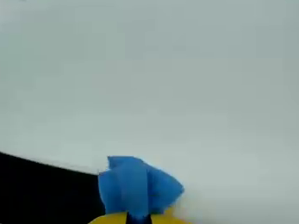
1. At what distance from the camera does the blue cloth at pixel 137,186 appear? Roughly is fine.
about 11 centimetres
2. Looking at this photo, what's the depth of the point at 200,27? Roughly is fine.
about 21 centimetres
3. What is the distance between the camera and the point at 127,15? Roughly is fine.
about 23 centimetres
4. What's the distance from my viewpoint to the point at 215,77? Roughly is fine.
about 18 centimetres
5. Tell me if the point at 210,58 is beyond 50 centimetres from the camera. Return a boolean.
false
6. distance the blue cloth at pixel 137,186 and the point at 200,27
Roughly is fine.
about 20 centimetres
